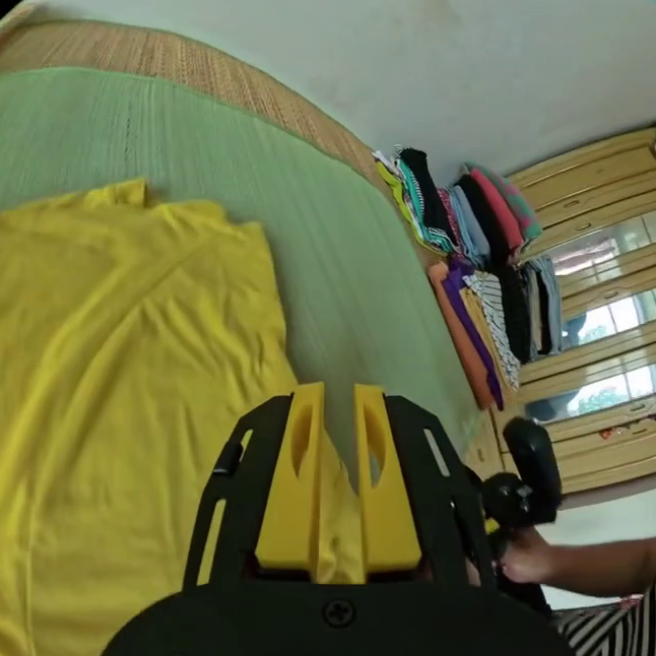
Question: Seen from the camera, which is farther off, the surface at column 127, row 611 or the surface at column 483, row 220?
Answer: The surface at column 483, row 220.

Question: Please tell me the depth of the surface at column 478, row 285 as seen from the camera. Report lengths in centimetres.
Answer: Approx. 76.8 centimeters.

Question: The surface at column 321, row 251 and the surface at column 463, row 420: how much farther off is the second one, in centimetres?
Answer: Approx. 18.4 centimeters.

